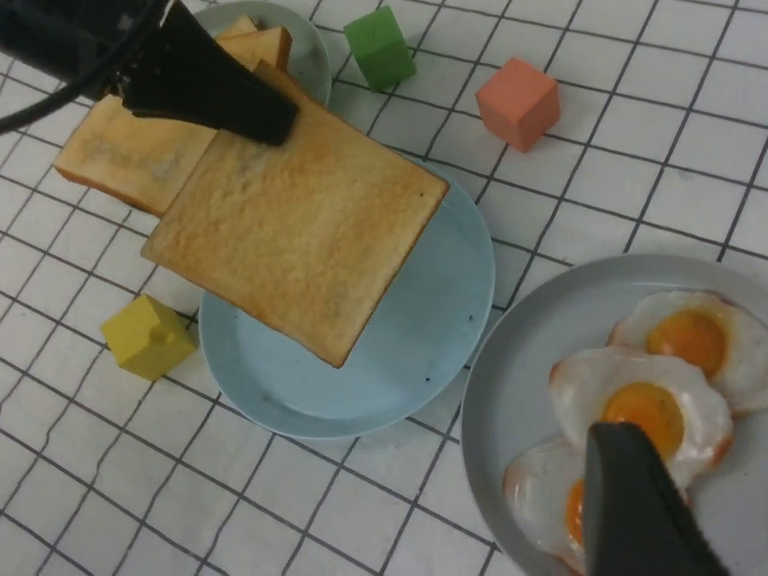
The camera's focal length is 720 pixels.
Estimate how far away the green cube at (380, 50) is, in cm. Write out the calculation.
Physical size ≈ 3.5 cm
Endpoints: (356, 62), (404, 39)
Apparent size = √((404 − 356)² + (62 − 39)²) = 53 px
Depth = focal length × physical size / apparent size = 720 × 3.5 / 53 = 47.5 cm
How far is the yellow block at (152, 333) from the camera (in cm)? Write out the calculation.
Physical size ≈ 5.1 cm
Endpoints: (116, 362), (179, 313)
Apparent size = √((179 − 116)² + (362 − 313)²) = 80 px
Depth = focal length × physical size / apparent size = 720 × 5.1 / 80 = 45.9 cm
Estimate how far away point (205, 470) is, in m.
0.43
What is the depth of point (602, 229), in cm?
42.4
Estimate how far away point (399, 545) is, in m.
0.38
